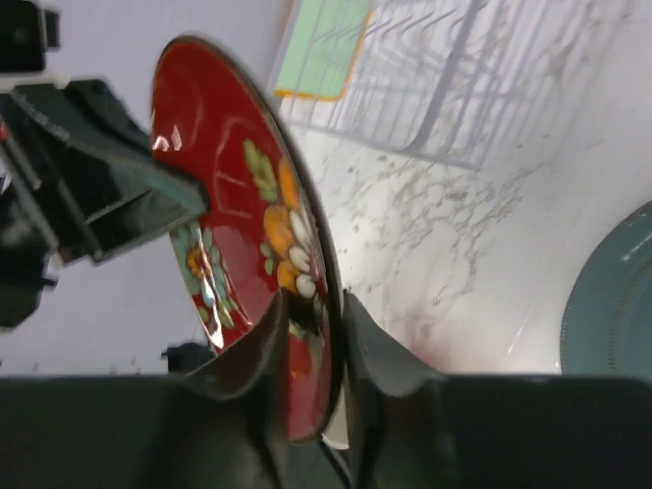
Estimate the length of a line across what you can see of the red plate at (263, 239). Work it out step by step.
Actual size ≈ 14.4 cm
Opposite edges: (183, 36), (316, 435)
Apparent size = √((316 - 183)² + (435 - 36)²) = 421 px
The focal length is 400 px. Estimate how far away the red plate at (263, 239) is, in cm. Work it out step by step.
Distance from the camera = focal length · actual size / apparent size = 400 · 14.4 / 421 = 13.7 cm
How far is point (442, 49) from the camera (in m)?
0.44
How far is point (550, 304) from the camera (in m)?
0.30
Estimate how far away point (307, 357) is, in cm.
13.2
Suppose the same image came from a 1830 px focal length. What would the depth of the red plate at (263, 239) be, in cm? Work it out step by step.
Distance from the camera = focal length · actual size / apparent size = 1830 · 14.4 / 421 = 62.6 cm
